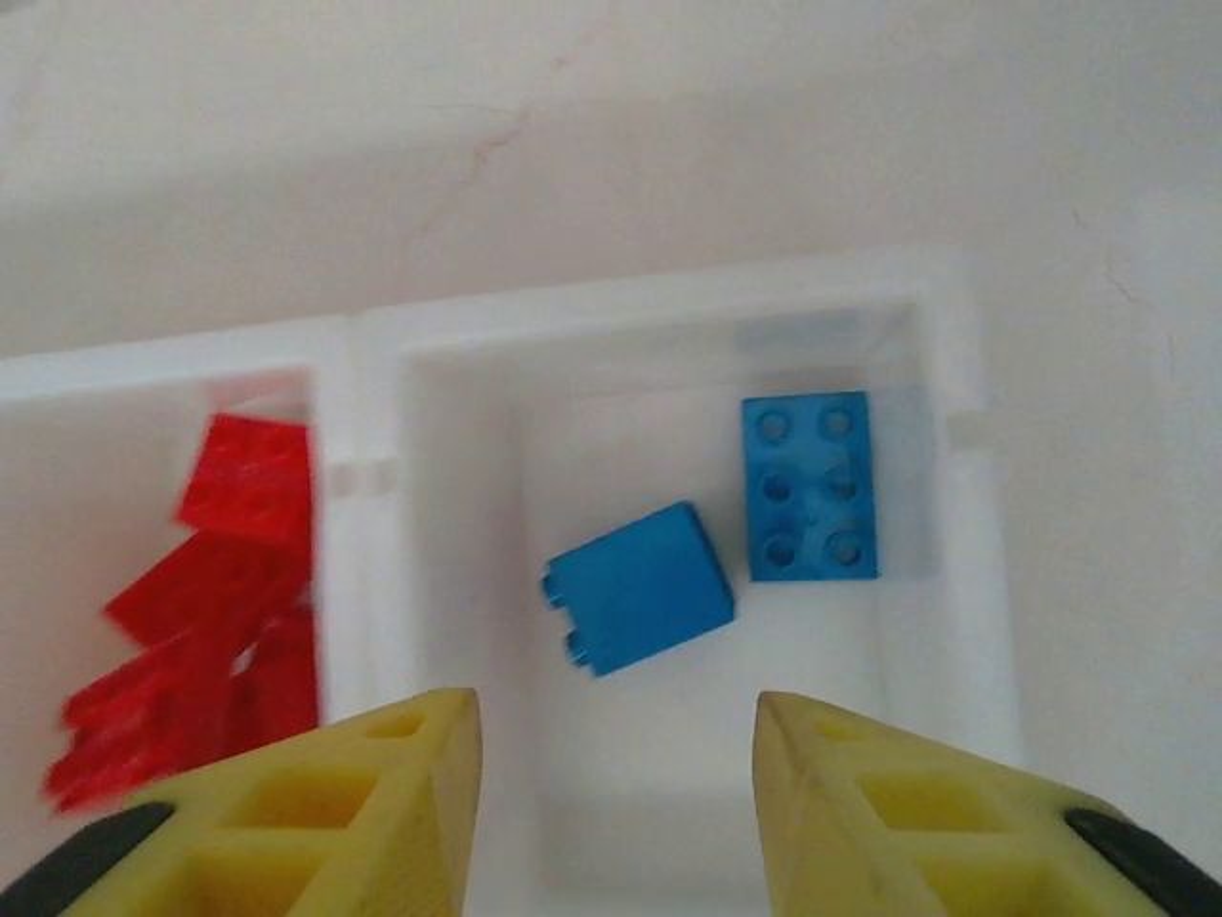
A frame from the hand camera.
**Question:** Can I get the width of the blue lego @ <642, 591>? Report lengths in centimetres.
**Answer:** 3.9 cm

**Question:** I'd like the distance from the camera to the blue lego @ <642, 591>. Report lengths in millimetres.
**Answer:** 184 mm

